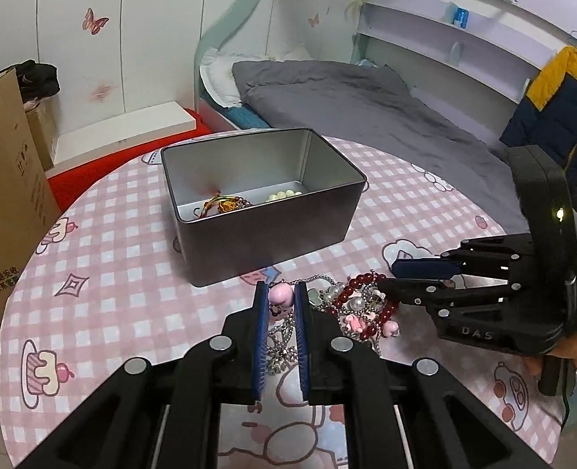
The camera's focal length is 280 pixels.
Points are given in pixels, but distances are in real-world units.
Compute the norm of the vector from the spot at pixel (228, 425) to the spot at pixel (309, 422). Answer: ~1.9 inches
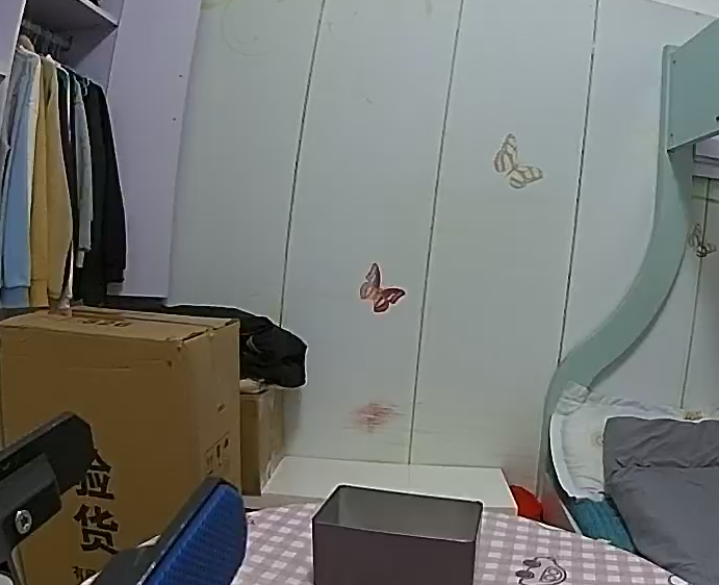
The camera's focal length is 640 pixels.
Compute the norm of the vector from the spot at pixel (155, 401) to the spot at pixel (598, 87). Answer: ~55.5 inches
